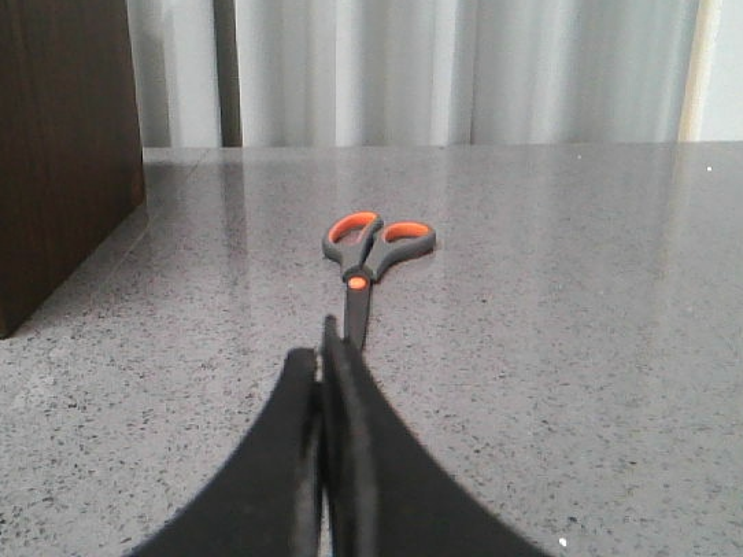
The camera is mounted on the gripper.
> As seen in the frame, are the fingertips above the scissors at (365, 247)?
No
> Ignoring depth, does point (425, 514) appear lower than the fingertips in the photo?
Yes
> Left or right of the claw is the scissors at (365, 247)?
Right
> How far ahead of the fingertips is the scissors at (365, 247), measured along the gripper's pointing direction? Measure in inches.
12.9 inches
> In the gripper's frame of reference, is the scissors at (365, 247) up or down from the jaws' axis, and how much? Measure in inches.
4.5 inches down
